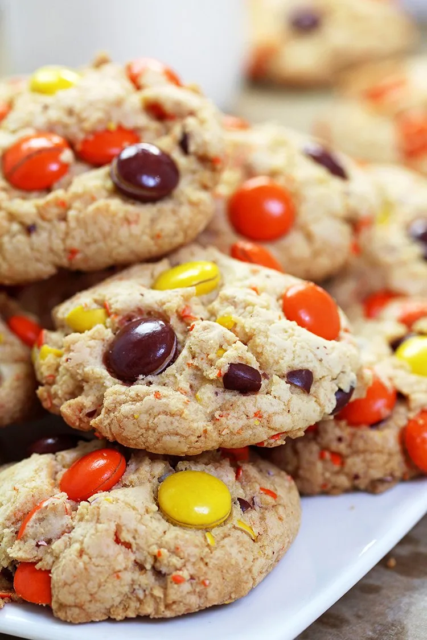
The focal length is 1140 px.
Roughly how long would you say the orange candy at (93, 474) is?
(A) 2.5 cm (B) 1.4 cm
B
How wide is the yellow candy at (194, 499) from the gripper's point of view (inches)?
0.6 in
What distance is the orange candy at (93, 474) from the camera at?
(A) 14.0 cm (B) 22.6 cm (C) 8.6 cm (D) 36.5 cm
B
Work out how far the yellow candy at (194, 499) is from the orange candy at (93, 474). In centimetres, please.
2.1 cm
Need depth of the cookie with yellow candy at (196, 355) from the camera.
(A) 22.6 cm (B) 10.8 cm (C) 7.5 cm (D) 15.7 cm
A
